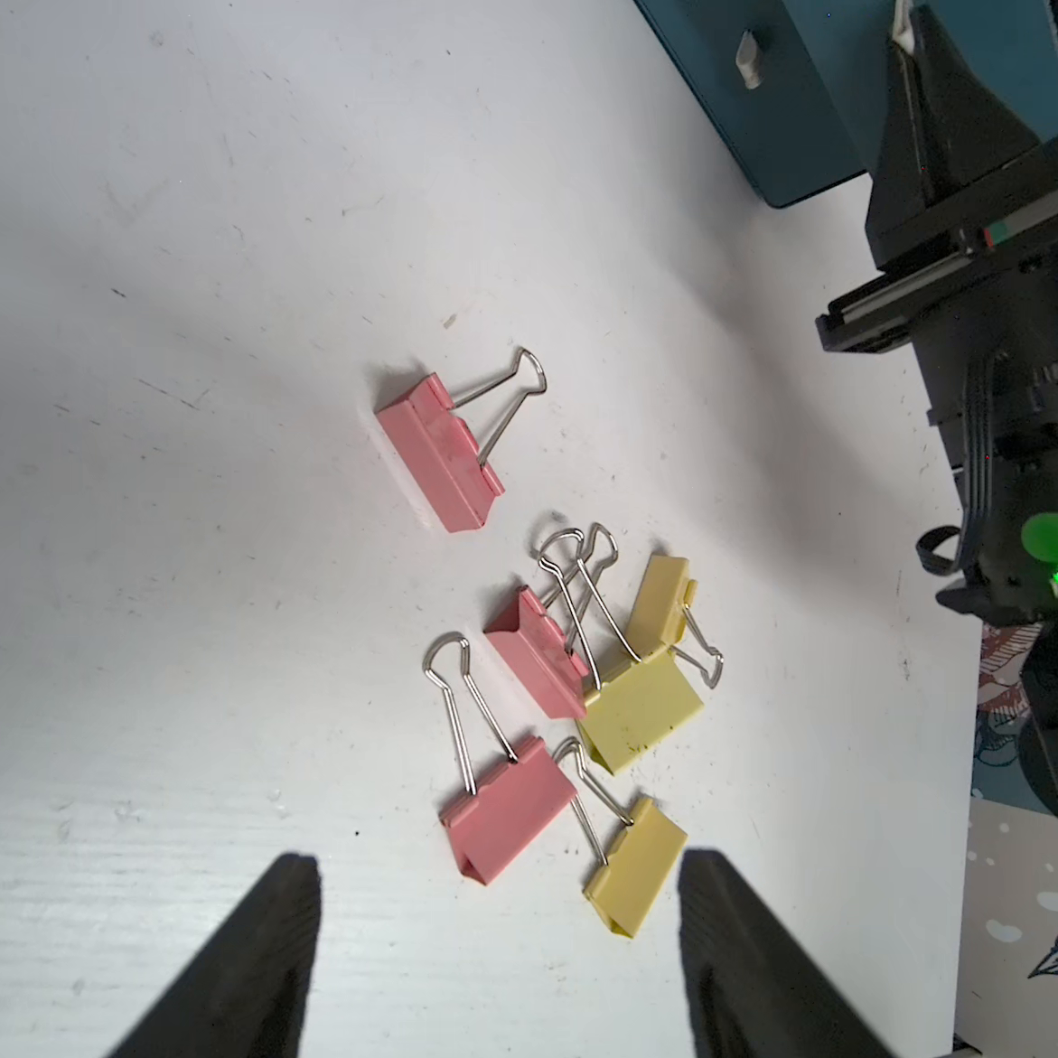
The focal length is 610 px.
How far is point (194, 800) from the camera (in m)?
0.179
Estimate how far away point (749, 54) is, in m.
0.298
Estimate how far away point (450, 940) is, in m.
0.230
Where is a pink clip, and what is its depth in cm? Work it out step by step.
Location: (527, 638)
Edges: (504, 608), (584, 712)
Size in pixels = √((584 - 504)² + (712 - 608)²) = 131 px
True size ≈ 5.4 cm
Depth = focal length · true size / size in pixels = 610 · 5.4 / 131 = 25.1 cm
